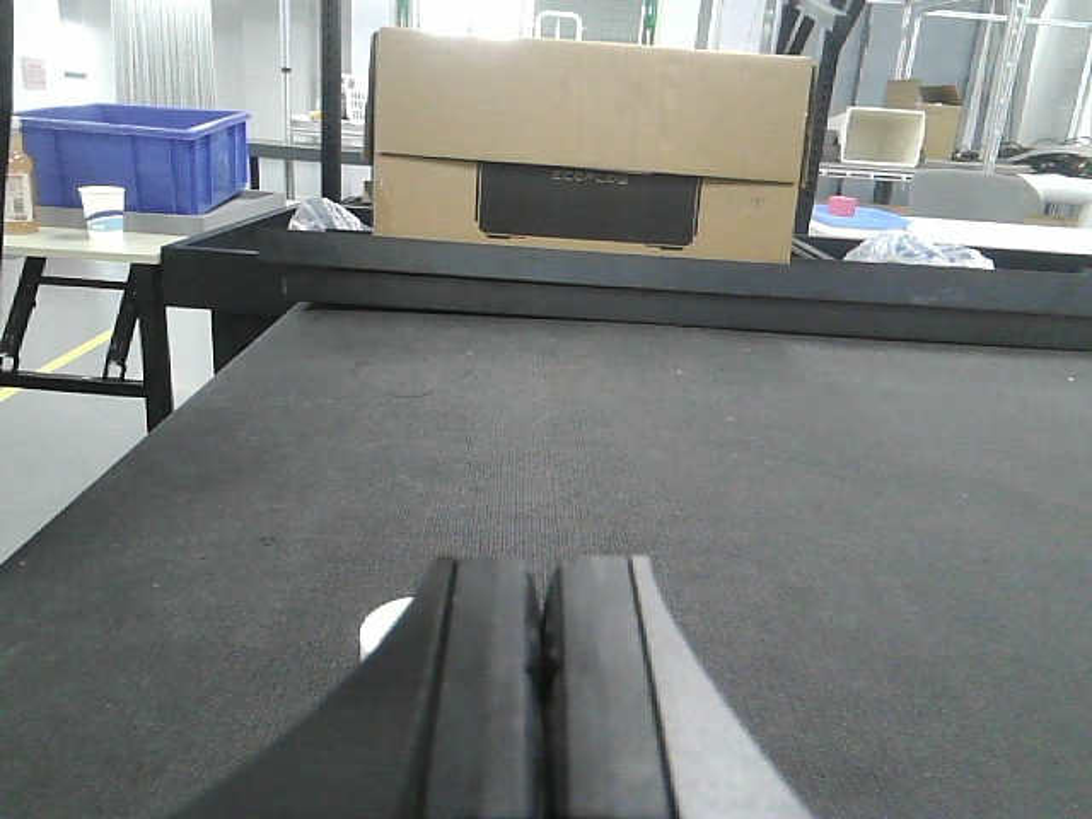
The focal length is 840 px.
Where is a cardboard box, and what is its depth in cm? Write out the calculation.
Pixel: (536, 144)
Edges: (372, 131), (801, 161)
Size in pixels = √((801 - 372)² + (161 - 131)²) = 430 px
Real size ≈ 46.5 cm
Distance from the camera = focal length × real size / size in pixels = 840 × 46.5 / 430 = 90.8 cm
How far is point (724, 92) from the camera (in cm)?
89.5
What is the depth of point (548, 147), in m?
0.898
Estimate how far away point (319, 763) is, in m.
0.071
